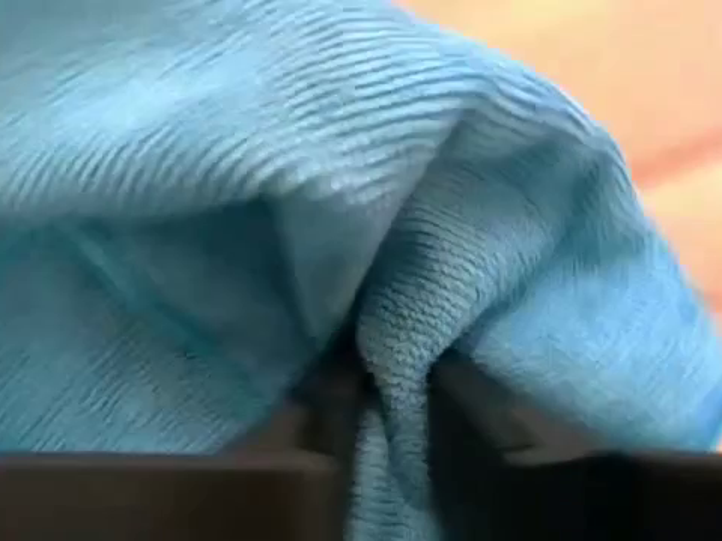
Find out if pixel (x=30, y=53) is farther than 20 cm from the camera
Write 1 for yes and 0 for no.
0
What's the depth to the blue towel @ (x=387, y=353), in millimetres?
That's 86 mm.
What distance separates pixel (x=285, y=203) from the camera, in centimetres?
Approximately 8.1 cm.
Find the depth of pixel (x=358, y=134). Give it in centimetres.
Somewhere near 7.9 cm.
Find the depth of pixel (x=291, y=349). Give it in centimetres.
Looks like 9.7 cm.
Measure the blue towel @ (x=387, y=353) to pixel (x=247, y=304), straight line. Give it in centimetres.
It's about 3.0 cm.
